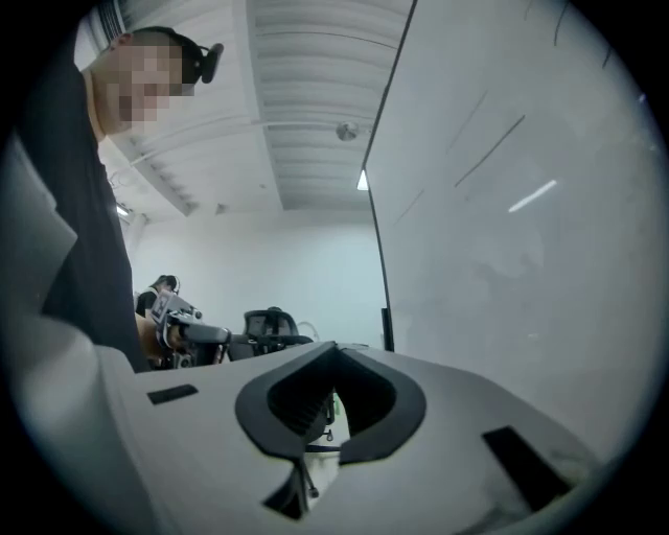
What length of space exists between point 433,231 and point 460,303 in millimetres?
113

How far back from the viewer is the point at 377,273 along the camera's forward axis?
2.308m

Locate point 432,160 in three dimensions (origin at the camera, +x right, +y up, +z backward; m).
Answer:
(0.142, 0.155, -0.186)

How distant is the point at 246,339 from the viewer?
0.695 metres

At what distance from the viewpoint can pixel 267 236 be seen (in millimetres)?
2316

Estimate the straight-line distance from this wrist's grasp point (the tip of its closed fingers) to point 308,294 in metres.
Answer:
2.072

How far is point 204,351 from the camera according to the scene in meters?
0.221

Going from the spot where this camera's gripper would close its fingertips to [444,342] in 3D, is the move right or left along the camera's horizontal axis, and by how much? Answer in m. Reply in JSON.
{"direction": "right", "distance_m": 0.175}

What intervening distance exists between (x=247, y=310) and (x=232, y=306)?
23.9 centimetres

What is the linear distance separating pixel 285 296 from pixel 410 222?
2.038 m

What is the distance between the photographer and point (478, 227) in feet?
0.448

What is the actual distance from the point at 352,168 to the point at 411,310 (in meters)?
2.138

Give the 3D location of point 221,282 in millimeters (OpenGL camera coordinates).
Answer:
(-1700, -259, -2039)

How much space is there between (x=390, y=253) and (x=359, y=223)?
7.309 feet

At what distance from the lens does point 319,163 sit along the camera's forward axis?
6.020 ft

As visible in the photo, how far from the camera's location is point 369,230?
2511 millimetres

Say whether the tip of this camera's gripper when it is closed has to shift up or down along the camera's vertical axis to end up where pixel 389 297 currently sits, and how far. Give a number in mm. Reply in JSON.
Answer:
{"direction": "down", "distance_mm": 42}

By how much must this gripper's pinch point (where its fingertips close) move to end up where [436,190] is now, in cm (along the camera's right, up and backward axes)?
(15.3, 16.1, -8.8)

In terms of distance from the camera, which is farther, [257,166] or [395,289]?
[257,166]

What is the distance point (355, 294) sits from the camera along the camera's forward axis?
7.162ft

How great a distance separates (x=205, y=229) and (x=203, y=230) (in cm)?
4.4

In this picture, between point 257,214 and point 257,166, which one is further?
point 257,214

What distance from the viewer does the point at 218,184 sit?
1.922m

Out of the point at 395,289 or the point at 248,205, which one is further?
the point at 248,205

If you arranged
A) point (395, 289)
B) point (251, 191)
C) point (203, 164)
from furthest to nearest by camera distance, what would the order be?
point (251, 191) → point (203, 164) → point (395, 289)

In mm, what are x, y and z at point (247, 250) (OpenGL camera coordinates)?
(-1348, 229, -2220)

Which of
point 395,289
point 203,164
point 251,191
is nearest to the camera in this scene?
point 395,289
